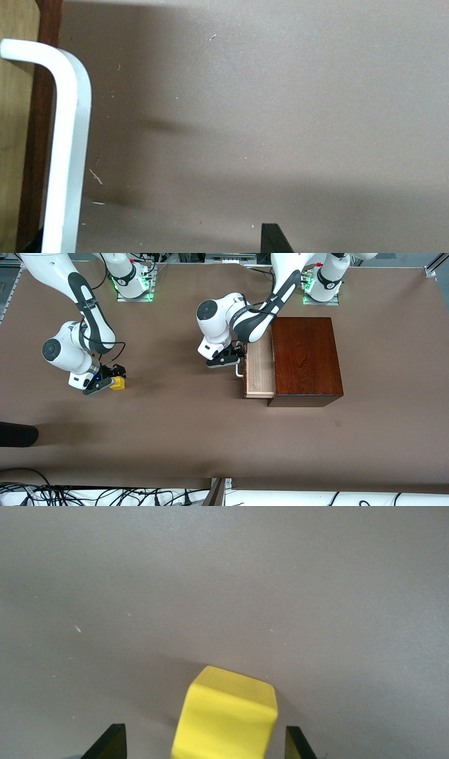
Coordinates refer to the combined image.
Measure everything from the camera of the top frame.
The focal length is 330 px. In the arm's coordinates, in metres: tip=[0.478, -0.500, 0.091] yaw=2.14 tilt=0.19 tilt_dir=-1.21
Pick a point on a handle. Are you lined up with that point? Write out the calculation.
Handle: at (69, 157)
Going straight down, the gripper lands at: (196, 180)
Error right in the image ≈ -0.015 m
Error up in the image ≈ 0.050 m
Image right, in the arm's axes = (cos(yaw), sin(yaw)) = (cos(2.14), sin(2.14)) = (-0.539, 0.842)
Image up, in the arm's axes = (-sin(yaw), cos(yaw)) = (-0.842, -0.539)
Move = error right × image right + error up × image up = -0.015 × (-0.539, 0.842) + 0.050 × (-0.842, -0.539) = (-0.034, -0.040) m
Goal = tip + move = (0.478, -0.500) + (-0.034, -0.040) = (0.444, -0.540) m
Distance to move = √((-0.034)² + (-0.040)²) = 0.052 m
Lined up (within 0.02 m)? 0.052 ≥ 0.02, so no
